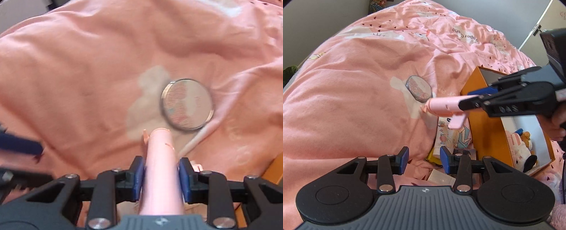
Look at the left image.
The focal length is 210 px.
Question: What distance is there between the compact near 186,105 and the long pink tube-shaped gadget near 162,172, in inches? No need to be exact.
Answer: 7 in

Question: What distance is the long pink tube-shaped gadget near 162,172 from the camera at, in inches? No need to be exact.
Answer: 5 in

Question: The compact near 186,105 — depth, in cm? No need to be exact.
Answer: 29 cm

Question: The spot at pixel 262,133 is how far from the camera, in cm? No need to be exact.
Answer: 27 cm

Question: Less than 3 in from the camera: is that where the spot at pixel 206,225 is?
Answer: yep

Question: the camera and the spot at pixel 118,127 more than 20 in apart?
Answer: nope

